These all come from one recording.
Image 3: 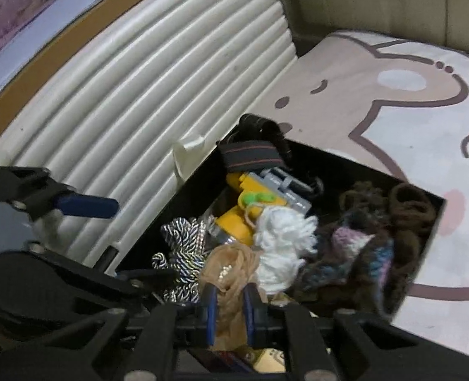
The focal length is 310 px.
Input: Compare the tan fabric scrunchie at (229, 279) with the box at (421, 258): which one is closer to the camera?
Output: The tan fabric scrunchie.
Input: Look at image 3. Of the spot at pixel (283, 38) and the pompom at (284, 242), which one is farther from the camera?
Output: The spot at pixel (283, 38) lies farther out.
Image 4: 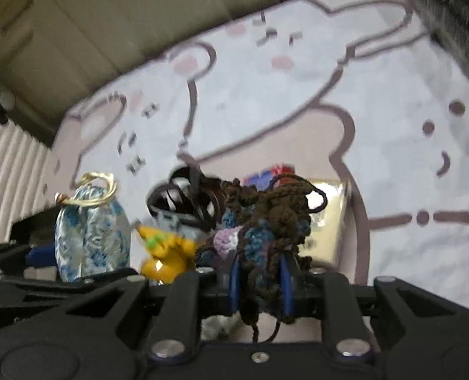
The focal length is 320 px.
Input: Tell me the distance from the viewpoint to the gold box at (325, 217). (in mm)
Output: It's about 263 mm away.
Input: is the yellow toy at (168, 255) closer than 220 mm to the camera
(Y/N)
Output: N
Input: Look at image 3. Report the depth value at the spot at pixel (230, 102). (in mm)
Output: Roughly 366 mm from the viewpoint.
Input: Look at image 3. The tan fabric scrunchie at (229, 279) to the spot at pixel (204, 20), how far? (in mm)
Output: It comes to 278 mm.
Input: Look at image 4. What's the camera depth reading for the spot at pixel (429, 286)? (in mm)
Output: Somewhere near 222 mm.
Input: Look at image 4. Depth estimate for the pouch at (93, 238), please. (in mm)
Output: Close to 216 mm.
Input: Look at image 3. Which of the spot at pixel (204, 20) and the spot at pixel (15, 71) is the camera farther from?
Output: It's the spot at pixel (204, 20).
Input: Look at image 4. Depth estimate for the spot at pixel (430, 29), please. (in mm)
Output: The spot at pixel (430, 29) sits about 317 mm away.
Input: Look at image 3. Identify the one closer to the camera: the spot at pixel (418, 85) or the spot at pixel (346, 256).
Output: The spot at pixel (346, 256) is in front.
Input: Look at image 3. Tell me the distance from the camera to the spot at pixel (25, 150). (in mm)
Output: 205 mm or so.
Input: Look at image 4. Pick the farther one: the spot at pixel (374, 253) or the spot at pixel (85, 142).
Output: The spot at pixel (85, 142) is further.
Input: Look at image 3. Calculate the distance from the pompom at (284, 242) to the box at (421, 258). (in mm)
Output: Estimated: 90 mm.
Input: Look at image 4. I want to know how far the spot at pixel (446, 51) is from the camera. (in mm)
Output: I'd say 299 mm.
